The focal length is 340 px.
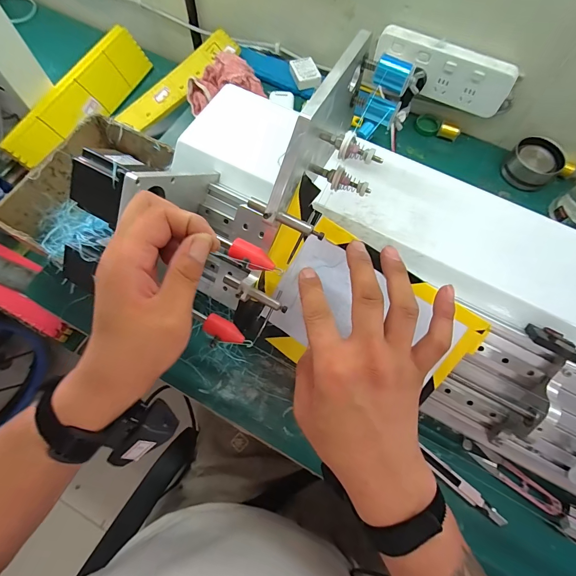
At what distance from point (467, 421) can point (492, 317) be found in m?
0.127

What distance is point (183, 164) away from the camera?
1.409 feet

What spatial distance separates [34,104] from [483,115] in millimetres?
771

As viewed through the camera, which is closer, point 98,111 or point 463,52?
point 463,52

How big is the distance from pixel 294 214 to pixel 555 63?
1.499 ft

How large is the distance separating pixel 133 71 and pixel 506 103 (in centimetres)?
71.9

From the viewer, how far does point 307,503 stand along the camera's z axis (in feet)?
1.672

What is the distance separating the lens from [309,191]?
1.061ft

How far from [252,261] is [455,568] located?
11.31 inches

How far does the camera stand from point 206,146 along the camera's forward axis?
430 millimetres

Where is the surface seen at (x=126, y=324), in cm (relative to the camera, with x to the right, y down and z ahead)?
(-10.9, 2.5, 23.2)

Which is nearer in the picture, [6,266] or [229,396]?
[229,396]

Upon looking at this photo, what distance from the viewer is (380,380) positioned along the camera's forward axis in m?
0.253

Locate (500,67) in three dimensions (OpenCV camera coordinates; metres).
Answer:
(0.301, -0.313, 0.490)

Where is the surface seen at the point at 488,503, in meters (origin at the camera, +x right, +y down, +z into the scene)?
(0.227, 0.243, 0.390)

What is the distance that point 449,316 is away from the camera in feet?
0.868

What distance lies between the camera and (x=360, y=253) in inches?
11.20

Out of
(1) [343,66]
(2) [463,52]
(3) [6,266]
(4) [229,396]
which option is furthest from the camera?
(3) [6,266]

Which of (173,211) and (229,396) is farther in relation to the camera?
(229,396)

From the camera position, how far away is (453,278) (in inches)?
14.40

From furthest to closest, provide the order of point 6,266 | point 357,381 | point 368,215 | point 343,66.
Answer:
point 6,266, point 368,215, point 343,66, point 357,381

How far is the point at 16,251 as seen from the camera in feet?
1.939

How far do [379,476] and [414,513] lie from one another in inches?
1.47
